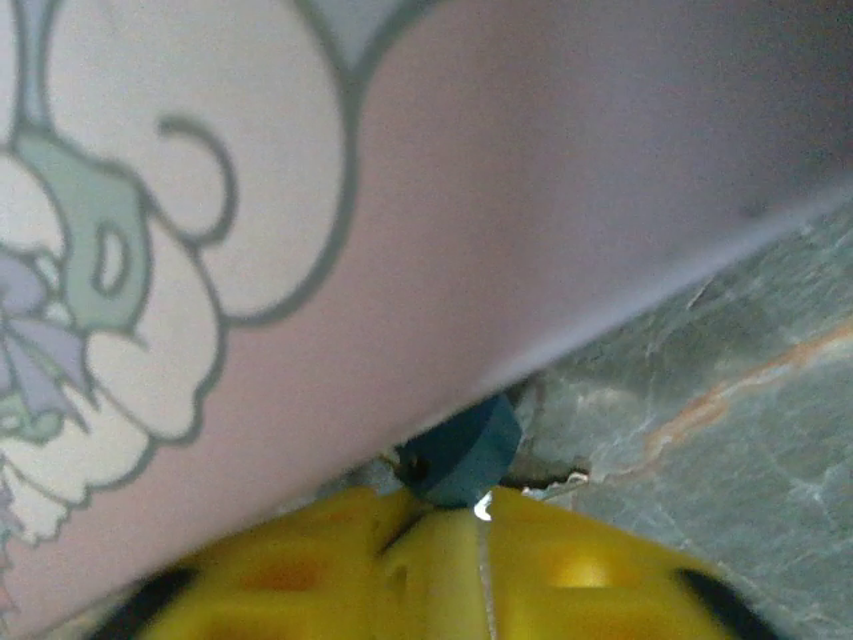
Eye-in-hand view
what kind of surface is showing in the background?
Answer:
it's a grey-green stone-like surface with marble-style veining, including an orange-brown streak.
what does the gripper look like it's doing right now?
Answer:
it seems to be reaching for or holding a small teal-blue object right at its fingertips.
What is the two-direction offset between the gripper axis and the spot near (x=463, y=452) in millimetres? Number only. Positive means right and down.
Answer:
[+5, -11]
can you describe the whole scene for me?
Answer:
a big, blurry pink surface with a cartoon print in white, green and purple fills much of the view. below it, yellow gripper fingers with black marks come up from the bottom edge, with a small teal-blue object at their tips. a veined grey-green marble-look surface shows on the right.
